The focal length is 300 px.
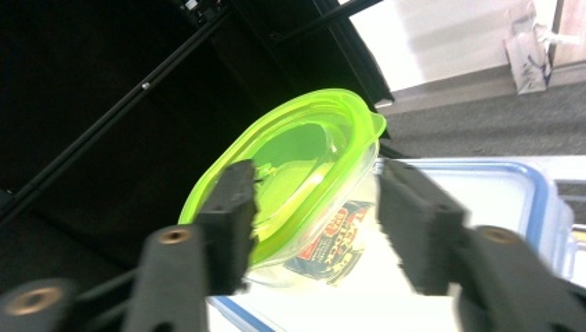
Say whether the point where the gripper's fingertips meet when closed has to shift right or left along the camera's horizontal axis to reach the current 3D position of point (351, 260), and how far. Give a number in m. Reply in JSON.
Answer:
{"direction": "right", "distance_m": 0.021}

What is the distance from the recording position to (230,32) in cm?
115.1

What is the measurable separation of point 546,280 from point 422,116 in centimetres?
171.7

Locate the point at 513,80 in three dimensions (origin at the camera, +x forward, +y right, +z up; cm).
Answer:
(136.4, 101.1, 38.8)

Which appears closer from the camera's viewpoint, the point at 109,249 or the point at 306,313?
the point at 306,313

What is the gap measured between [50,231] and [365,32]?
1603 mm

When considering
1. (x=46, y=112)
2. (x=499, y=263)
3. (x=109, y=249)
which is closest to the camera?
(x=499, y=263)

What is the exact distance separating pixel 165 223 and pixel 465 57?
5.027ft

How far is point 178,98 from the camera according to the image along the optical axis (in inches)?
44.91

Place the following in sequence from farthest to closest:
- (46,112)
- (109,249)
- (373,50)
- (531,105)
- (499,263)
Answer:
(373,50) → (531,105) → (109,249) → (46,112) → (499,263)

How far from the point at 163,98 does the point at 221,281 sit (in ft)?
3.808

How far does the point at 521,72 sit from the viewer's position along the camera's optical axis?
4.185 ft

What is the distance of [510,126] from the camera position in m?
1.245

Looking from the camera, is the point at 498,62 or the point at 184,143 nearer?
the point at 184,143

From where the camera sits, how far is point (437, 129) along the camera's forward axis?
4.874 ft

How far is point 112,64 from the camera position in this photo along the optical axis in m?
0.991

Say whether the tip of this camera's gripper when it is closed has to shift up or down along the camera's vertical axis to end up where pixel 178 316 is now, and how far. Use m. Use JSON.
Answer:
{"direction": "down", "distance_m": 0.019}

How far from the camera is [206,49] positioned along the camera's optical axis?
115.3 cm

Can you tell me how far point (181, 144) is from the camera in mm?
1171

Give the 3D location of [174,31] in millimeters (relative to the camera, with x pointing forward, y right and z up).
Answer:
(1096, -432, 493)

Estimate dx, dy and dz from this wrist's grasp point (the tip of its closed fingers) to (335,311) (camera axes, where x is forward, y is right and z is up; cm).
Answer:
(2.7, 1.1, -6.2)

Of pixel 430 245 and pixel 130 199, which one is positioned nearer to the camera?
pixel 430 245

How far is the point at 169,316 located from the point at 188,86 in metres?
1.217

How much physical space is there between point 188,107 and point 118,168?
1.104 feet

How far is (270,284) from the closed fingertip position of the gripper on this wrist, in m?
0.091

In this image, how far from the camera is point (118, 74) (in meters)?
1.005

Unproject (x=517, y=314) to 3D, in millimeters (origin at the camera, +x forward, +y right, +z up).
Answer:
(49, 37, -24)
